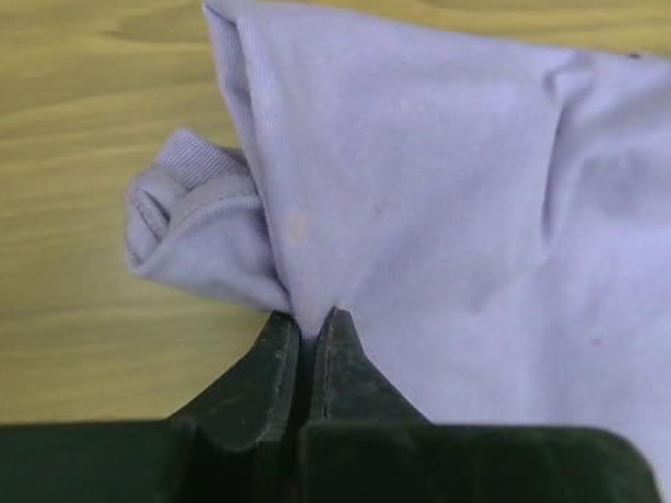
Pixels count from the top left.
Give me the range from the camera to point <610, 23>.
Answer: Roughly 22.6 cm.
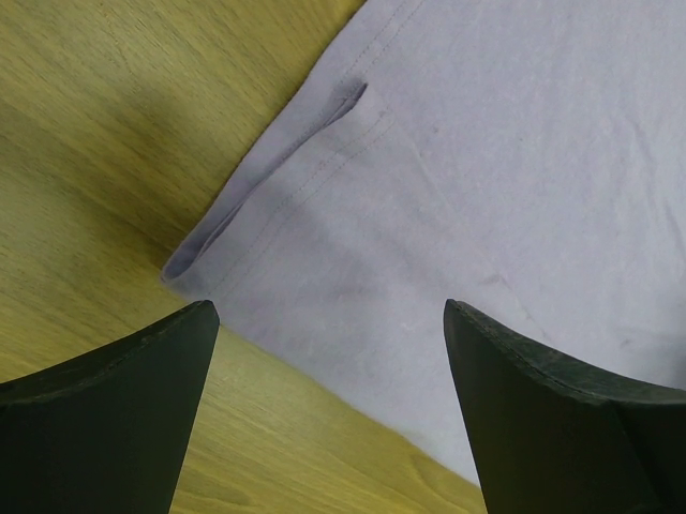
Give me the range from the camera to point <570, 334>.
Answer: Roughly 30.6 cm.
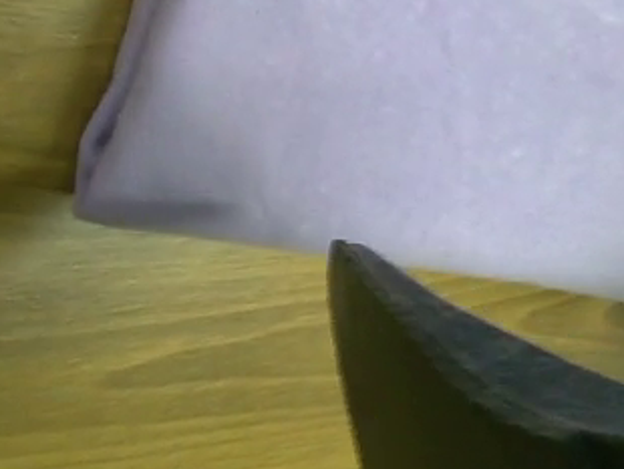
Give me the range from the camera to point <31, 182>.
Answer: Roughly 15.7 cm.
